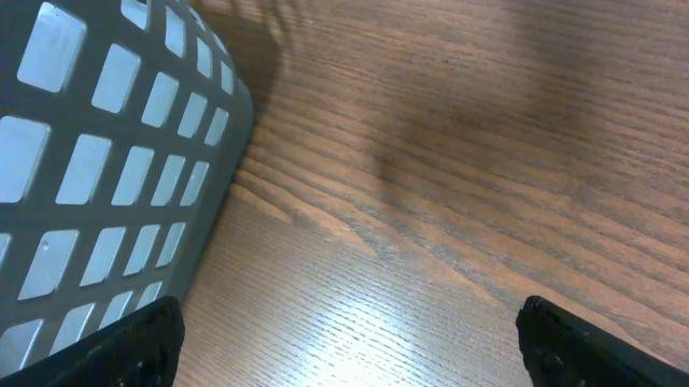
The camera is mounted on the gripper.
> How do I reposition the tool tip sideways and up or down so it's aimed at the grey basket at (127, 111)? Use meters. Roughly is fine.
0.08 metres left, then 0.04 metres up.
